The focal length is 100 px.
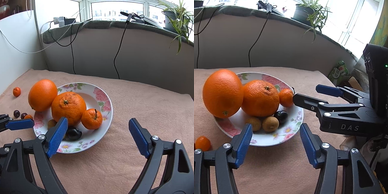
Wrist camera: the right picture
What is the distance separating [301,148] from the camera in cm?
18.1

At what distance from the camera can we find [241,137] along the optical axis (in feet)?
0.273

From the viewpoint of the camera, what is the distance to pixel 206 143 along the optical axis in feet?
0.340

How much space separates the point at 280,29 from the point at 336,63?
1.963ft

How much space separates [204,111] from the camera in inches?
5.80

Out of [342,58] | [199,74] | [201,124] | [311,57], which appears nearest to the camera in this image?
[201,124]

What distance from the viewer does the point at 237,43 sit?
33.8 centimetres

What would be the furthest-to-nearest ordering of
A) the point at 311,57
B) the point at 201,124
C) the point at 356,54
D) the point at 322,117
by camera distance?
the point at 356,54 → the point at 311,57 → the point at 201,124 → the point at 322,117

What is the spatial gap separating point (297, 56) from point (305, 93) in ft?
1.037

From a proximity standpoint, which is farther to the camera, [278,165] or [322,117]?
[278,165]

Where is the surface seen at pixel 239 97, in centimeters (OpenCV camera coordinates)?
(-6.9, 0.0, 12.8)

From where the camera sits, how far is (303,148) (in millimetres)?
181

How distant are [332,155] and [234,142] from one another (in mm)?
82

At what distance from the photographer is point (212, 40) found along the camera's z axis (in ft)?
0.882

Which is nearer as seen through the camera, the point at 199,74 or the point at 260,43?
the point at 199,74

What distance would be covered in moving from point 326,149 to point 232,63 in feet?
1.514

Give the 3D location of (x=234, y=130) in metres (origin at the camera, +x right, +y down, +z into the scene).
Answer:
(-0.084, 0.051, 0.135)

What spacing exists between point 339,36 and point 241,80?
2.129m

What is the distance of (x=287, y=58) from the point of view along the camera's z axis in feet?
1.749

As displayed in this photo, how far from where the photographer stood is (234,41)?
1.068ft

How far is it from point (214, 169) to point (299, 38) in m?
0.582

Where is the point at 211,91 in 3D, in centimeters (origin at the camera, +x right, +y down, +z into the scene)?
(-9.7, -0.7, 10.2)

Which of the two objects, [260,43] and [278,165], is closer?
[278,165]
